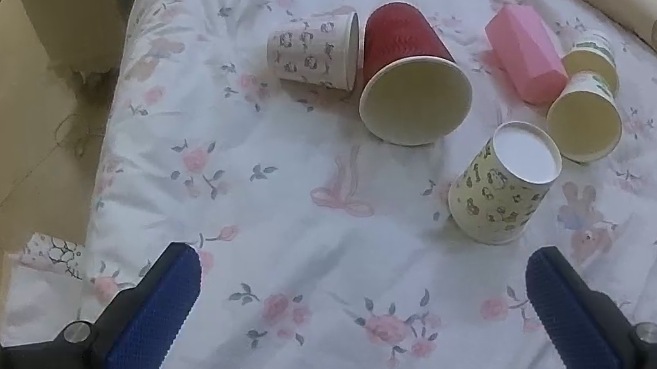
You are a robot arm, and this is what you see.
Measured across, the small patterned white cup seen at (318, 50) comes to 3 in.
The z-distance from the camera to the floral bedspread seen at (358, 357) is 8 in.
